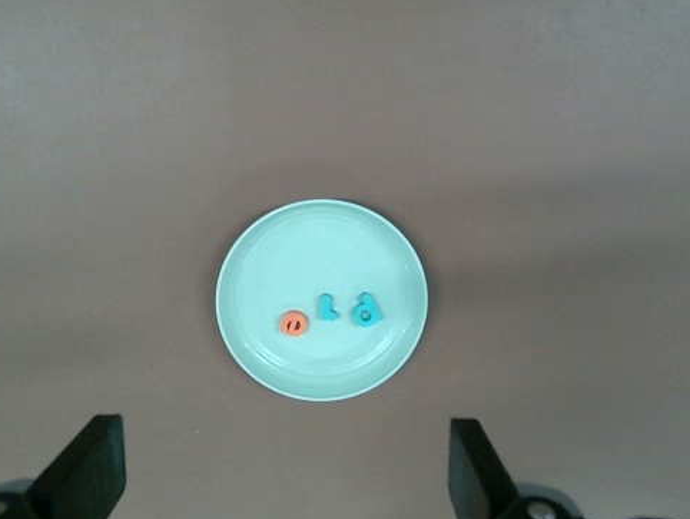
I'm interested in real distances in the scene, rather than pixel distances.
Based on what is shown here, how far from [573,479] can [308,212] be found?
0.407m

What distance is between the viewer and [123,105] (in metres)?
0.489

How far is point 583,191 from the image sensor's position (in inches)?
20.92

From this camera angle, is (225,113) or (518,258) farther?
(518,258)

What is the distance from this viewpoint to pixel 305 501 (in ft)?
1.987

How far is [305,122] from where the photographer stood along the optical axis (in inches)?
19.75

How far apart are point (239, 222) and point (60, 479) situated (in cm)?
41.6

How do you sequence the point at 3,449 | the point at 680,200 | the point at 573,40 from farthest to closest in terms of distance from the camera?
1. the point at 3,449
2. the point at 680,200
3. the point at 573,40

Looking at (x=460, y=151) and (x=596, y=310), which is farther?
(x=596, y=310)

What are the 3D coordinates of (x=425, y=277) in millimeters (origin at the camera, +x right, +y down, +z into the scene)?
(78, 17, 546)

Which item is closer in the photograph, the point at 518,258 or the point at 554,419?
the point at 518,258

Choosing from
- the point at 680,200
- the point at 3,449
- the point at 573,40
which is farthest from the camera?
the point at 3,449

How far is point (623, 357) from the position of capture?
579 mm

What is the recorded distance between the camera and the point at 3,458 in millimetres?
577

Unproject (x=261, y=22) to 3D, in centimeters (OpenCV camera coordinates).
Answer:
(-7.4, -21.0, 47.7)

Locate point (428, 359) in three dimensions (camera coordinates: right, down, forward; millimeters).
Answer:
(84, 100, 569)

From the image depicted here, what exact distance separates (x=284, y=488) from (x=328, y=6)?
485mm

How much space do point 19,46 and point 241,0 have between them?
20.3cm

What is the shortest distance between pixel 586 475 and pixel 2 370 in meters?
0.619

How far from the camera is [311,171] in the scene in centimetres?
51.3

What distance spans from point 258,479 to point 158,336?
0.619 feet

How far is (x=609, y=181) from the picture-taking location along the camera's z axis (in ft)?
1.739

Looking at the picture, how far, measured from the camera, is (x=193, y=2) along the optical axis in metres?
0.469
